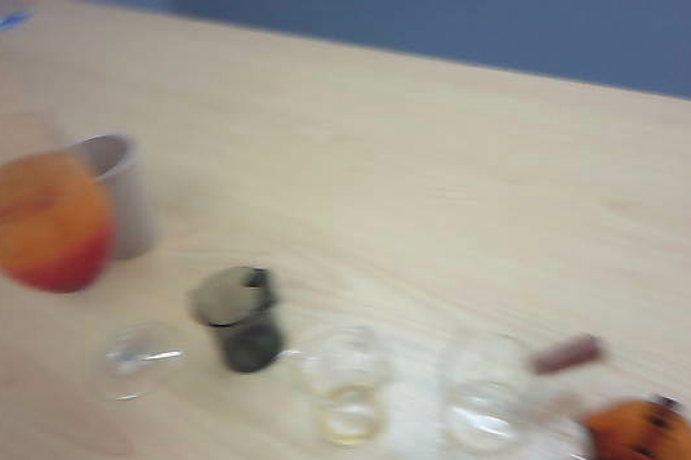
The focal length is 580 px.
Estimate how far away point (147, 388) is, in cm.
45.0
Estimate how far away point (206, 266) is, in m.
0.533
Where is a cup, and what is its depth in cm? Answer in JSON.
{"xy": [108, 153], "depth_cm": 53.0}
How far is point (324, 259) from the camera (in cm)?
52.0
